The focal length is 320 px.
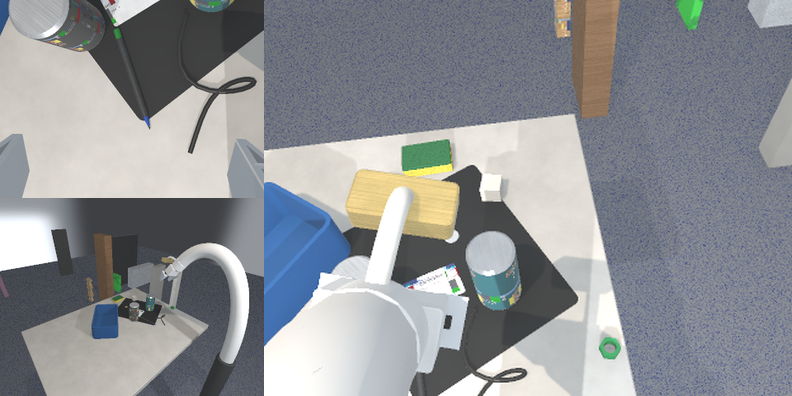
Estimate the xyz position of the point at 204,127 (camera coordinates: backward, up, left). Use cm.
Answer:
(-39.8, -3.5, -9.0)

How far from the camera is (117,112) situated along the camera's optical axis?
423 millimetres

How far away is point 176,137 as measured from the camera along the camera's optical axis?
15.98 inches

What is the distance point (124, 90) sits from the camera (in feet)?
1.375

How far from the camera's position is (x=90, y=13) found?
14.36 inches

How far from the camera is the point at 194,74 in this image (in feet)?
1.306

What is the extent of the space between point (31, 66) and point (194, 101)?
23.1 cm

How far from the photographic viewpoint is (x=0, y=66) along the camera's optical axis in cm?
46.0

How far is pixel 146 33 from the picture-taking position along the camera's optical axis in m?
0.410

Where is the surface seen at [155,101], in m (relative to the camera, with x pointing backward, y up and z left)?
(-0.410, -0.003, -0.031)

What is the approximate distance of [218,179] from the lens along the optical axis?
396 millimetres

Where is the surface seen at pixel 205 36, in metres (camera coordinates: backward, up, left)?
(-0.393, 0.078, -0.092)

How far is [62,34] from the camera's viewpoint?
326 mm
